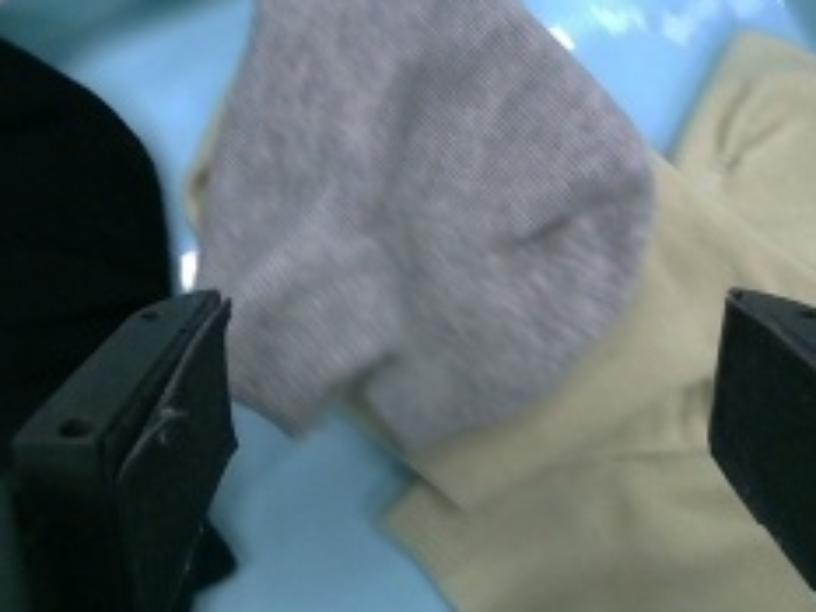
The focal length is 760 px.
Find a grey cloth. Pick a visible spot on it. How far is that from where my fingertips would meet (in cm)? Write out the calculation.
Where the fingertips would meet: pixel (464, 341), depth ≈ 11.4 cm
Grey cloth: pixel (429, 180), depth ≈ 13.8 cm
Ahead = object depth − fingertip depth = 13.8 − 11.4 = 2.4 cm
Right of the fingertips ≈ -0.4 cm
Down from the fingertips ≈ -2.8 cm
Total distance = √(ahead² + right² + down²) = √(2.4² + (-0.4)² + (-2.8)²) = 3.7 cm
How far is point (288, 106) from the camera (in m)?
0.121
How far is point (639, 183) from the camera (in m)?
0.137
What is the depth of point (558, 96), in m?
0.133
